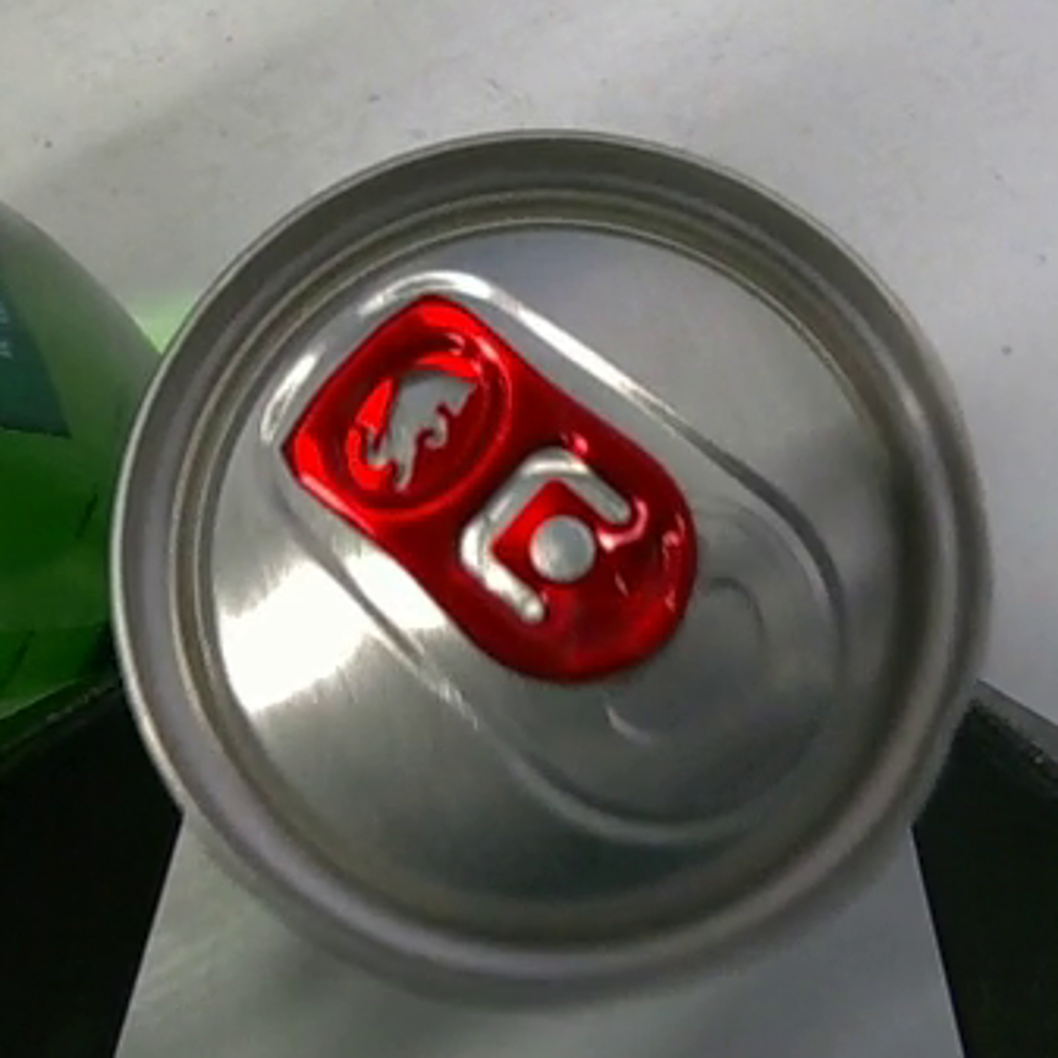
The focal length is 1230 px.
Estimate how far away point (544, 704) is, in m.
0.07
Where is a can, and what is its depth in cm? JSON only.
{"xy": [554, 557], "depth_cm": 7.2}
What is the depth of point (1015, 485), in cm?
21.5
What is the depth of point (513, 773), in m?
0.07
